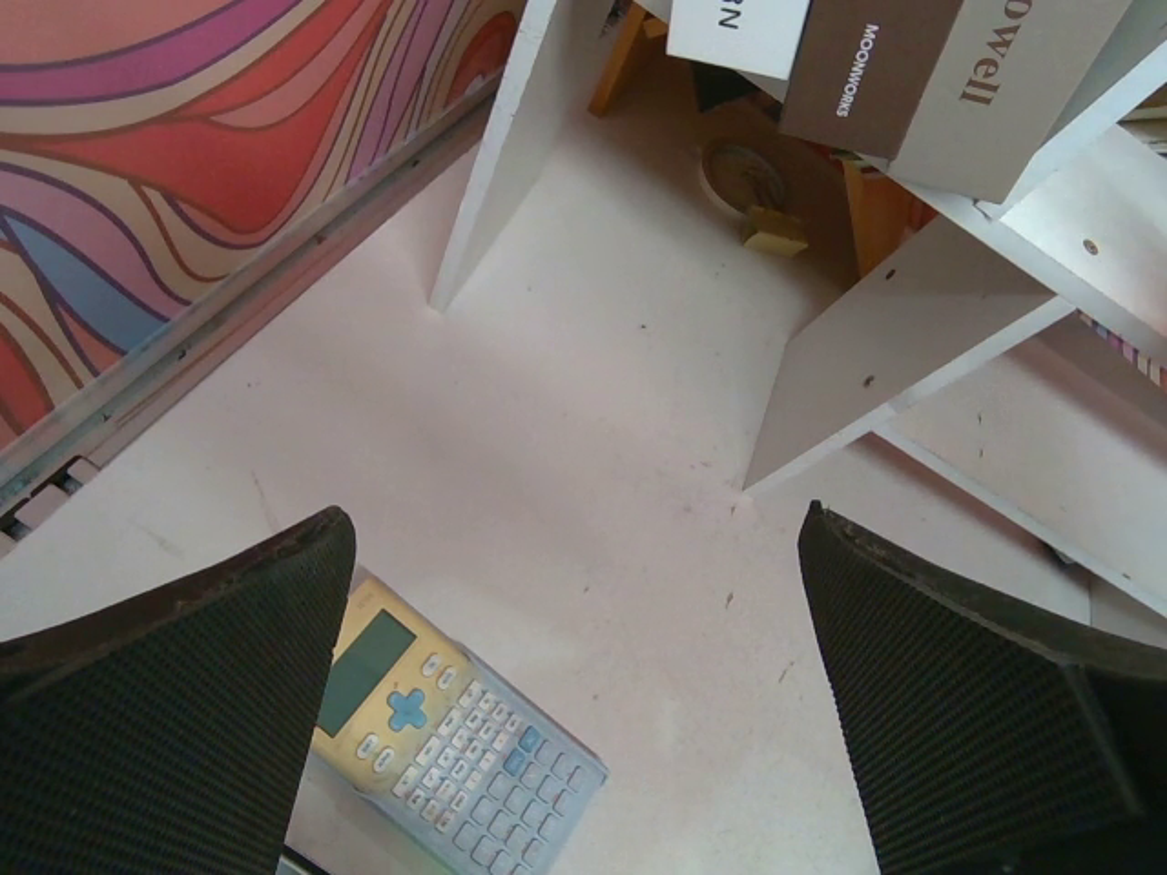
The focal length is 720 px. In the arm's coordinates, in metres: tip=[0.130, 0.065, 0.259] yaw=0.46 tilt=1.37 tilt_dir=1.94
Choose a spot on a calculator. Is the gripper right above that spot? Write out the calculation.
Calculator: pixel (440, 742)
Going straight down, the gripper lands at: (395, 682)
Offset right in the picture ≈ 0.024 m
Offset up in the picture ≈ -0.028 m
Picture right, in the arm's axes = (cos(yaw), sin(yaw)) = (cos(0.46), sin(0.46)) = (0.896, 0.444)
Picture up, in the arm's axes = (-sin(yaw), cos(yaw)) = (-0.444, 0.896)
Move = offset right · picture right + offset up · picture up = 0.024 · (0.896, 0.444) + (-0.028) · (-0.444, 0.896) = (0.034, -0.014) m
Goal = tip + move = (0.130, 0.065) + (0.034, -0.014) = (0.164, 0.051) m
Length of the move = √(0.034² + (-0.014)²) = 0.037 m
Lined up (within 0.02 m)? 0.037 ≥ 0.02, so no
